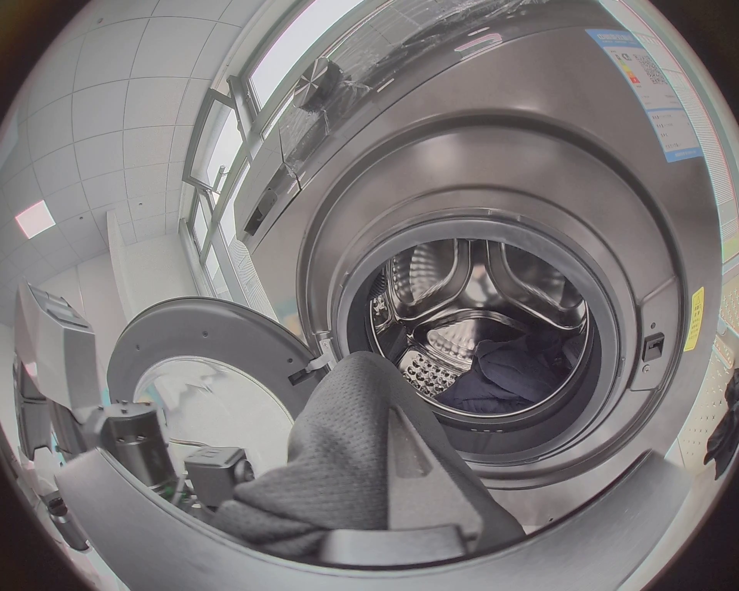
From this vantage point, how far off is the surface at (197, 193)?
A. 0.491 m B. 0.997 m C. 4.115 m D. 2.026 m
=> D.
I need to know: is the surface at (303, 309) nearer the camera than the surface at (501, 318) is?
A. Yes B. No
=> A.
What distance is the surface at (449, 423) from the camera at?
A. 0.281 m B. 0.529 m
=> A.
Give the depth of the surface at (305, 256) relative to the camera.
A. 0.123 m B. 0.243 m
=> B.
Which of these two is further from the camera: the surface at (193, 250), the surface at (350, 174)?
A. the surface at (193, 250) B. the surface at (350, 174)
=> A.
